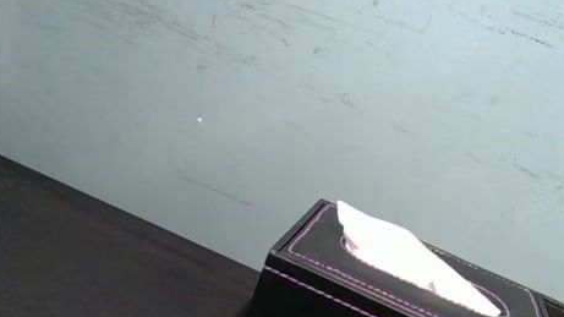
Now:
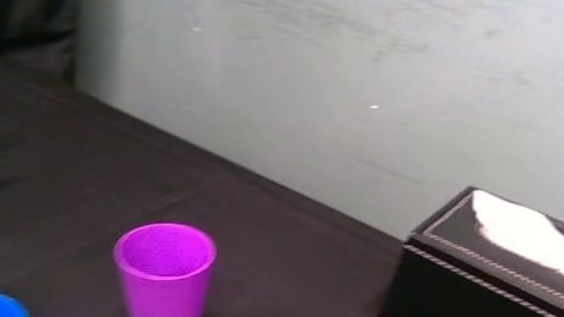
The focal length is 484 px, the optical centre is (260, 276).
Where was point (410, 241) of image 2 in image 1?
[269, 261]
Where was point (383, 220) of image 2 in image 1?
[211, 245]
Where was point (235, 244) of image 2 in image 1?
[26, 270]
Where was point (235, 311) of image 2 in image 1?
out of view
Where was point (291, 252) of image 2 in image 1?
[108, 281]
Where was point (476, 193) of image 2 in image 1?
[338, 204]
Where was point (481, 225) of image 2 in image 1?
[347, 241]
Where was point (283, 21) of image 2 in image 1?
[91, 12]
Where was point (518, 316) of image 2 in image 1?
out of view
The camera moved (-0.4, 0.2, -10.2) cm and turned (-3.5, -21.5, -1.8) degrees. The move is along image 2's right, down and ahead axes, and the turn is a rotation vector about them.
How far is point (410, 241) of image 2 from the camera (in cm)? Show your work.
Match in image 1: (269, 261)
Lens distortion: small
With the camera's turn undone = (269, 261) rotated by (3.5, 21.5, 1.8) degrees = (463, 232)
Shift in x = 463 - 410 = 53 px
Pixels from centre = 463 - 260 = 203 px
Depth = (focal length * move right - pixels from centre * move ahead) / shift = (484 * (-0.4) - 203 * (-10.2)) / 53 = (-193.6 - (-2070.6)) / 53 = 1877 / 53 = 35.4 cm
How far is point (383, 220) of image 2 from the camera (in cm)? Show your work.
Match in image 1: (211, 245)
Lens distortion: small
With the camera's turn undone = (211, 245) rotated by (3.5, 21.5, 1.8) degrees = (398, 215)
Shift in x = 398 - 383 = 15 px
Pixels from centre = 398 - 260 = 138 px
Depth = (focal length * move right - pixels from centre * move ahead) / shift = (484 * (-0.4) - 138 * (-10.2)) / 15 = (-193.6 - (-1407.6)) / 15 = 1214 / 15 = 80.9 cm
